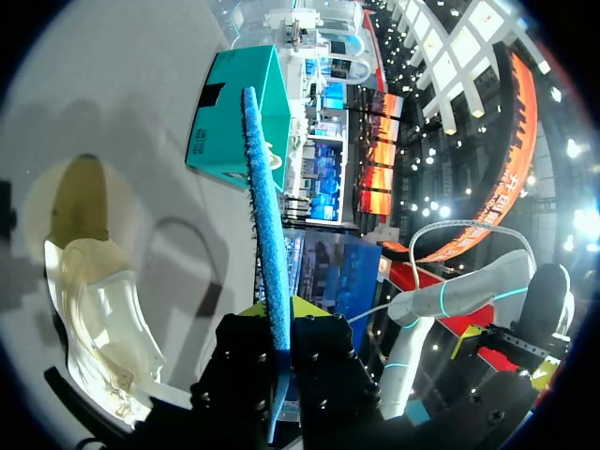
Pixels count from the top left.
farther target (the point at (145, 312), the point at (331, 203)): the point at (331, 203)
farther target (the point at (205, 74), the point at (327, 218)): the point at (327, 218)
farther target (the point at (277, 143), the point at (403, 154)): the point at (403, 154)
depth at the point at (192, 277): 16 in
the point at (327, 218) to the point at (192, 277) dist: 266 in
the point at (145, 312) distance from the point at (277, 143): 25 in
